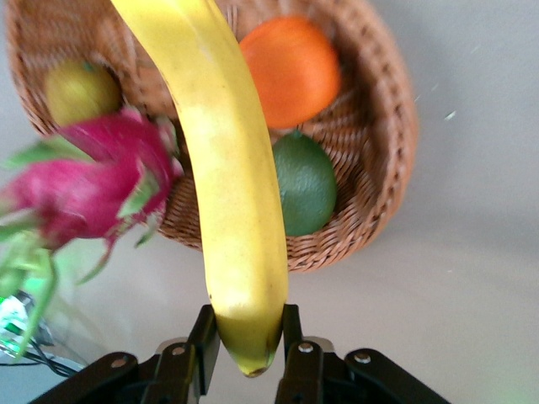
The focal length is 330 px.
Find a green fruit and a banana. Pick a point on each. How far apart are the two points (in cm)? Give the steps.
Green fruit: pixel (304, 185), depth ≈ 23.5 cm
Banana: pixel (227, 167), depth ≈ 12.2 cm
Offset across the image ≈ 4.0 cm
Depth offset = 23.5 - 12.2 = 11.3 cm
Total distance = √(offset across the image² + depth offset²) = √(4.0² + 11.3²) = 12.0 cm
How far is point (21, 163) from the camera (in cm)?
22.7
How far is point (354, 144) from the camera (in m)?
0.27
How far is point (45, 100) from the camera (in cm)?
27.9
